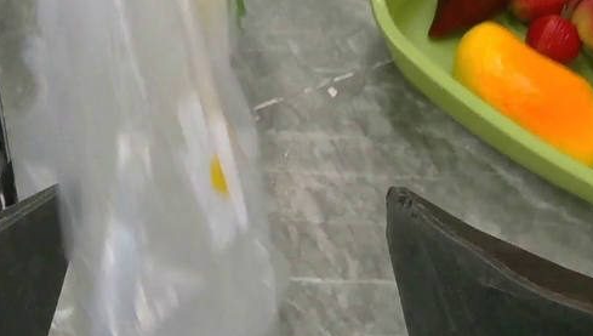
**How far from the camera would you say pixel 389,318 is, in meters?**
Approximately 0.361 m

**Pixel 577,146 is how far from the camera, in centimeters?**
Approximately 34.0 cm

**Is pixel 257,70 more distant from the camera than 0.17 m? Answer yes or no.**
Yes

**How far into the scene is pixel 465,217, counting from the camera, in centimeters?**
Approximately 37.8 cm

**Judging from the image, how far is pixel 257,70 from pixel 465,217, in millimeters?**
Approximately 186 mm

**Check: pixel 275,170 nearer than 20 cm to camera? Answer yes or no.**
No

